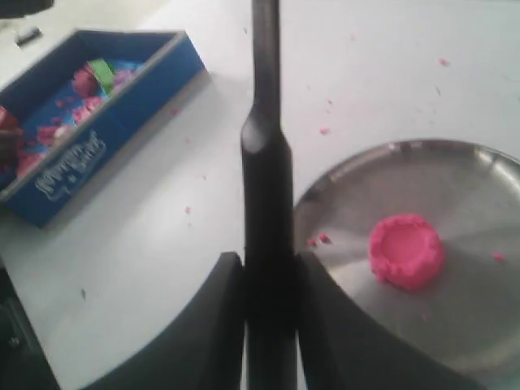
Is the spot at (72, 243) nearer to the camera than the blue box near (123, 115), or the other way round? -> The spot at (72, 243)
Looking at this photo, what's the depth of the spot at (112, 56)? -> 96.6 cm
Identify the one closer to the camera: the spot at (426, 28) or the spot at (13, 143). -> The spot at (426, 28)
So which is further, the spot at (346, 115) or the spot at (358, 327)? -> The spot at (346, 115)
